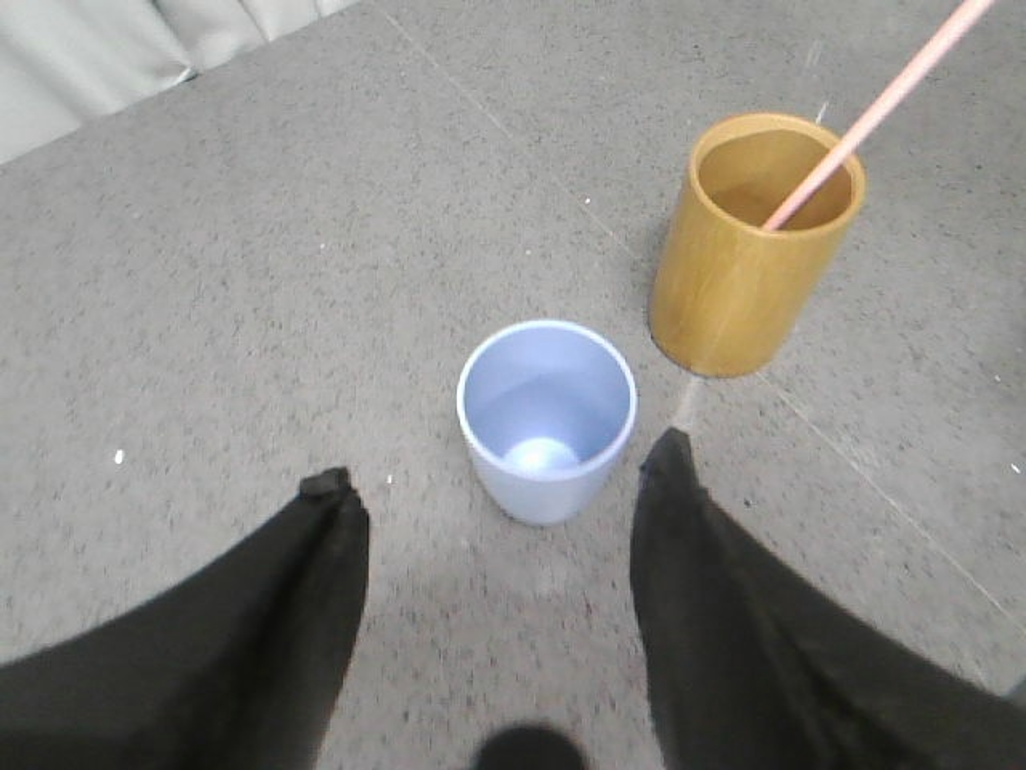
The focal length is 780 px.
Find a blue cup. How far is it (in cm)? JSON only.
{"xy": [547, 421], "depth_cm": 42.2}
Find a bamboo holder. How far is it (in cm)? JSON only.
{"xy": [751, 263], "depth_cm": 36.6}
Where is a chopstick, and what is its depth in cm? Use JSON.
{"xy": [872, 111], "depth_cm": 32.5}
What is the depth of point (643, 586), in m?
0.116
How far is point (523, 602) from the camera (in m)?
0.398
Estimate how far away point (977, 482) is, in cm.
42.6
